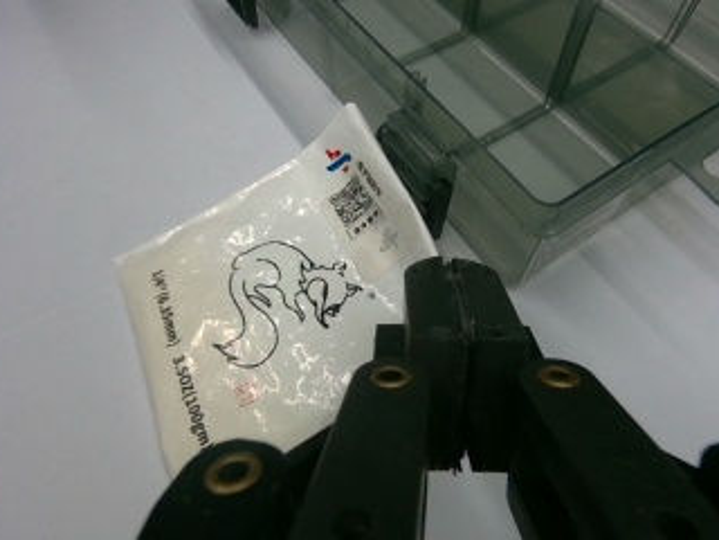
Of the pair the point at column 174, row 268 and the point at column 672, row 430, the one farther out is the point at column 174, row 268.
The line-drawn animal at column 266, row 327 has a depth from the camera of 0.132 m.
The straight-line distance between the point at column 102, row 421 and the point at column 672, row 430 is 0.143 m.
